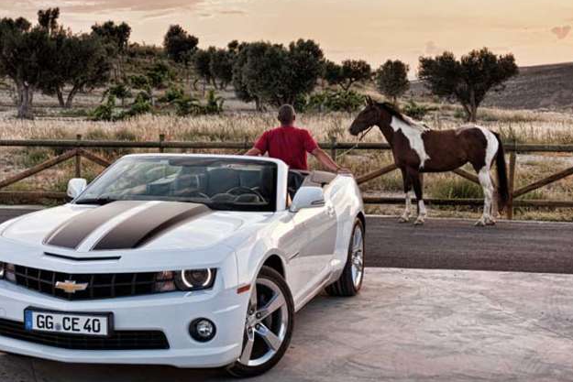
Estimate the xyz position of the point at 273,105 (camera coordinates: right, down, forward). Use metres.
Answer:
(-0.99, -6.58, 73.16)

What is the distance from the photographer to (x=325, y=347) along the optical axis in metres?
7.23

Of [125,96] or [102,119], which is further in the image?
[125,96]

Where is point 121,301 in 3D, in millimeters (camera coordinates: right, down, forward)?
(-997, 671, 5704)

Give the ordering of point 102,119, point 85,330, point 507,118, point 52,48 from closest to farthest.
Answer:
point 85,330, point 102,119, point 52,48, point 507,118

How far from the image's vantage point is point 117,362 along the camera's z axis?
5.75 meters

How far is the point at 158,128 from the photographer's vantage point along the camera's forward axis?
99.1 ft

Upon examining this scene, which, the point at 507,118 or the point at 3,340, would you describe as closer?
the point at 3,340

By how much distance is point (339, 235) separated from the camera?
855 centimetres

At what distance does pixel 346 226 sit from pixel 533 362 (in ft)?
7.80

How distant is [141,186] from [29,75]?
58.0 metres

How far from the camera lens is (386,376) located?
6.45 metres

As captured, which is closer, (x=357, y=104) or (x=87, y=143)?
(x=87, y=143)

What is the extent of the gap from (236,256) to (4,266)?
1.53 meters

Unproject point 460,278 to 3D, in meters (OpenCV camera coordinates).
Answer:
(1.94, 0.97, 10.57)

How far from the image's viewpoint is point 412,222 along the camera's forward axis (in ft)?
53.4

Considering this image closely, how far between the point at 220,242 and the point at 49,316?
3.80 ft

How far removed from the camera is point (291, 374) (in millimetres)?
6479

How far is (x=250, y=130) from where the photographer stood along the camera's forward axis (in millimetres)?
29933

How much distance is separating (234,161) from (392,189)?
13913mm

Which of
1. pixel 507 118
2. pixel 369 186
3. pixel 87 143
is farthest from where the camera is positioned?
pixel 507 118

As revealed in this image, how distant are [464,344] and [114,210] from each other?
2.90 m

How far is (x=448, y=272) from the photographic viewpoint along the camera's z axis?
1094cm
